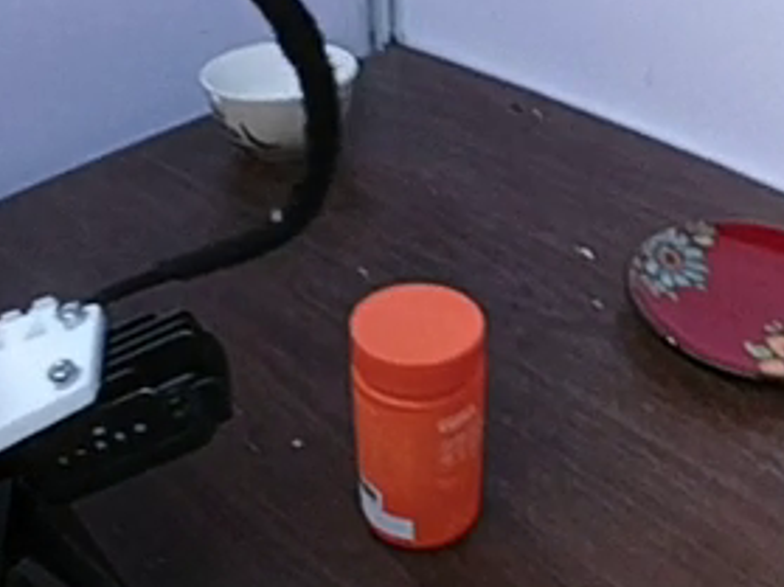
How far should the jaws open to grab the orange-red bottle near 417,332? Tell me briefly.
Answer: Around 5.2 cm, I'd say.
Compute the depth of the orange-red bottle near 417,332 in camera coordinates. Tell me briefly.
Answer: Looks like 36.1 cm.
